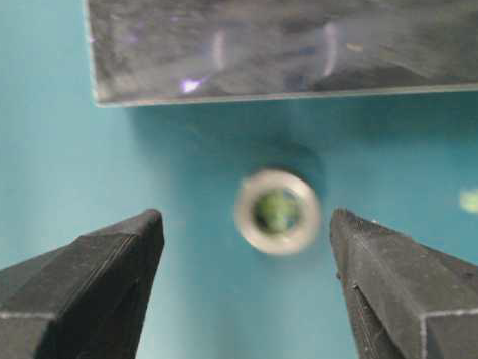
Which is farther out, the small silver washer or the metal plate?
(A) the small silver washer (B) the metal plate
A
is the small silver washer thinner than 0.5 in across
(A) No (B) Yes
A
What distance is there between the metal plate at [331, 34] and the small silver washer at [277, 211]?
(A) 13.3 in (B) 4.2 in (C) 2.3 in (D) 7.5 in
C
